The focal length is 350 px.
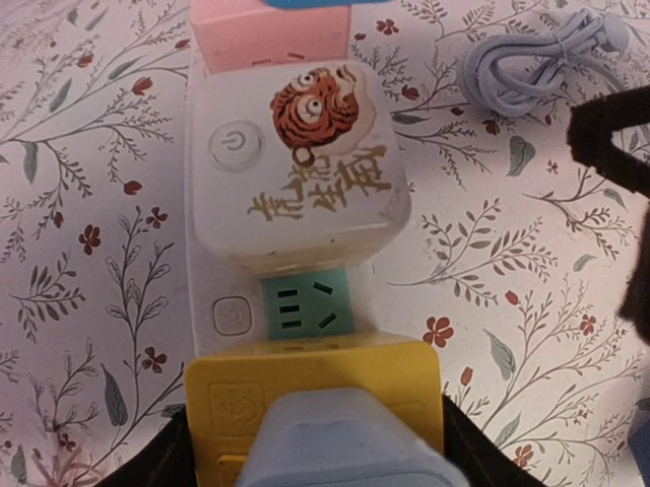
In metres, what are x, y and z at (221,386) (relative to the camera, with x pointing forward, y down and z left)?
(0.069, 0.032, 0.022)

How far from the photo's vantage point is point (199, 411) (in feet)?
0.224

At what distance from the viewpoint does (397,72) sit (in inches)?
7.82

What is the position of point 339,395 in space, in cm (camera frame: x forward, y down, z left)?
(6.5, 3.2, -0.4)

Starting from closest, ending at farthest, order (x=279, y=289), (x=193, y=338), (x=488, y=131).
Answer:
(x=279, y=289) → (x=193, y=338) → (x=488, y=131)

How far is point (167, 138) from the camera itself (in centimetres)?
18.4

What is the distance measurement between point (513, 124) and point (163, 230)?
0.221 m

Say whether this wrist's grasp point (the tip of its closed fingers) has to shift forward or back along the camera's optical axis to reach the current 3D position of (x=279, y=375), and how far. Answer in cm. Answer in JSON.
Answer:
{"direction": "back", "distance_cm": 2.4}

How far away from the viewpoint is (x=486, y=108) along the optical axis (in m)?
0.181

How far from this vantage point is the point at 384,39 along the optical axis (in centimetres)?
20.5

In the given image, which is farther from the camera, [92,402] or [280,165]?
[92,402]

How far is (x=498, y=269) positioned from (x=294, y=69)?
0.146 m

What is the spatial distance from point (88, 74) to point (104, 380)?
8.32 inches

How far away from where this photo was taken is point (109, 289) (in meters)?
0.163

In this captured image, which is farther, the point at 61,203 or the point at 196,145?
the point at 61,203

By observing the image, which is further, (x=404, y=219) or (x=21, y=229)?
(x=21, y=229)

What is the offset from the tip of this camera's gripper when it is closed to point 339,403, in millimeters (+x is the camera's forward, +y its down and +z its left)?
(-32, -20, -3)

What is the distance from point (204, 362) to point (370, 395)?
37 mm

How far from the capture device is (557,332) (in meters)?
0.164

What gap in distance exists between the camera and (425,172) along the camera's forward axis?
18.3 centimetres

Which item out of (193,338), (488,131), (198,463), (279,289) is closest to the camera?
(198,463)

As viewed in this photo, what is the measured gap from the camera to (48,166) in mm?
180

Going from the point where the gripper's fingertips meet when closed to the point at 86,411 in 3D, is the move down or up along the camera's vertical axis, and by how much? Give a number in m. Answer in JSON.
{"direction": "down", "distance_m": 0.045}

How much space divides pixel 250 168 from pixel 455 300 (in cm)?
12.9

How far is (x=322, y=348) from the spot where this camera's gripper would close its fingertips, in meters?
0.032

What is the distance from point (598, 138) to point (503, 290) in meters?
0.105

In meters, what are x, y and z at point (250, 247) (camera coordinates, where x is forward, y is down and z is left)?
(0.082, 0.002, 0.017)
